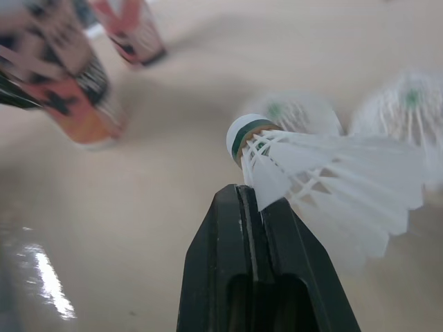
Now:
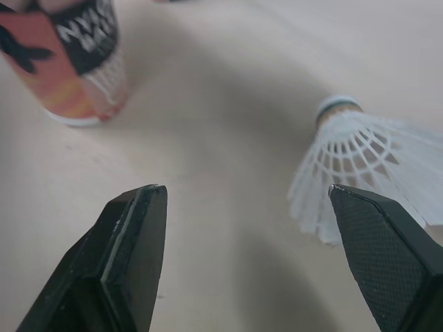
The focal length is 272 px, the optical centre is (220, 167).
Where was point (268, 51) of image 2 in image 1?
[219, 75]
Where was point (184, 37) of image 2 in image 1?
[158, 83]
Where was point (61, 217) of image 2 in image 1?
[93, 212]
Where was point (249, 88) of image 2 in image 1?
[208, 102]
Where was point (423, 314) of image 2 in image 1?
on the gripper
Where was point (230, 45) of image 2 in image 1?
[191, 79]
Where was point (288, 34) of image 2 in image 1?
[232, 61]
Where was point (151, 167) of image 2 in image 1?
[148, 168]
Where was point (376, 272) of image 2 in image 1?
on the gripper
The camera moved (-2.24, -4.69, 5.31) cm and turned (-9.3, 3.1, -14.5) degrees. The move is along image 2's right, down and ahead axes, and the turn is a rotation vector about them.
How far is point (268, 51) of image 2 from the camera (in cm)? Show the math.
In image 1: (219, 75)
Lens distortion: small
Corrected for the turn = (219, 75) rotated by (9.3, -3.1, 14.5) degrees = (234, 24)
Shift in x = 234 − 268 = -34 px
Pixels from centre = 234 − 220 = 14 px
Depth = (focal length × move right − pixels from centre × move ahead) ÷ shift = (272 × (-2.24) − 14 × 5.31) ÷ (-34) = (-609.28 − 74.34) ÷ (-34) = -683.62 ÷ (-34) = 20.1 cm
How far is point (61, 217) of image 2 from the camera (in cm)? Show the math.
In image 1: (93, 212)
Lens distortion: small
Corrected for the turn = (93, 212) rotated by (9.3, -3.1, 14.5) degrees = (73, 133)
Shift in y = 133 − 217 = -84 px
Pixels from centre = 133 − 167 = -34 px
Depth = (focal length × move down − pixels from centre × move ahead) ÷ shift = (272 × (-4.69) − (-34) × 5.31) ÷ (-84) = (-1275.68 − (-180.54)) ÷ (-84) = -1095.14 ÷ (-84) = 13.0 cm
